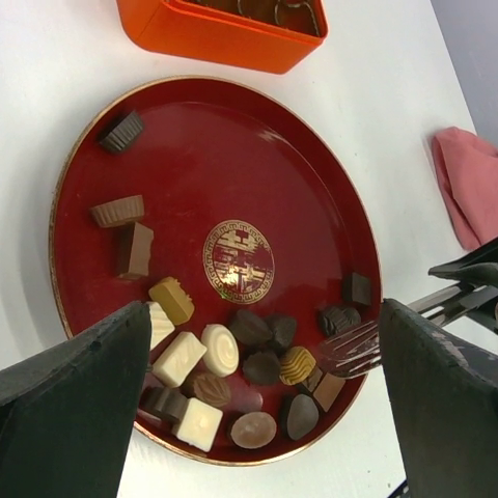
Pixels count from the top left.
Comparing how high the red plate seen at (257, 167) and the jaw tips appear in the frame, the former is higher.
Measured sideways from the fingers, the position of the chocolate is 3 cm left.
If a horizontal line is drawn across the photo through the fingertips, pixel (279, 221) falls above it.
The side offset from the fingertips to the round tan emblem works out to 2 cm left.
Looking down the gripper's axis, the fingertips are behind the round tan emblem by 15 cm.
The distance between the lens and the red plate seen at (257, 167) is 41 cm.
